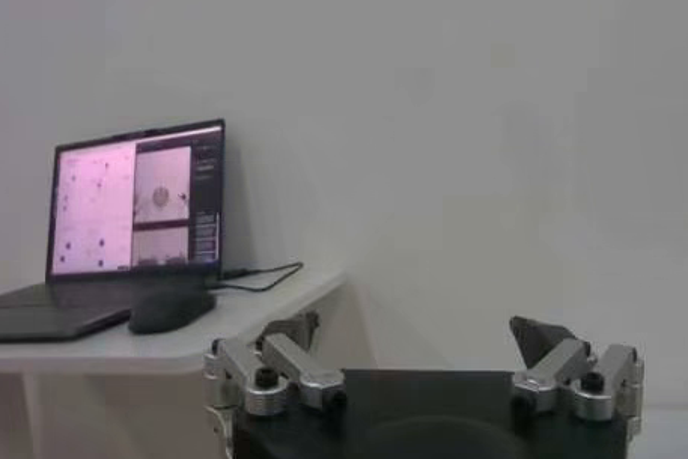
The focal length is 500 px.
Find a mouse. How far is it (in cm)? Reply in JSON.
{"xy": [169, 310], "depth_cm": 51.8}
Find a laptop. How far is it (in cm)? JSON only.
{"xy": [134, 241], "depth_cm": 80.7}
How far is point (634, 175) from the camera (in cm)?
62.9
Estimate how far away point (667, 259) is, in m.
0.621
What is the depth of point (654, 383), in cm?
63.1
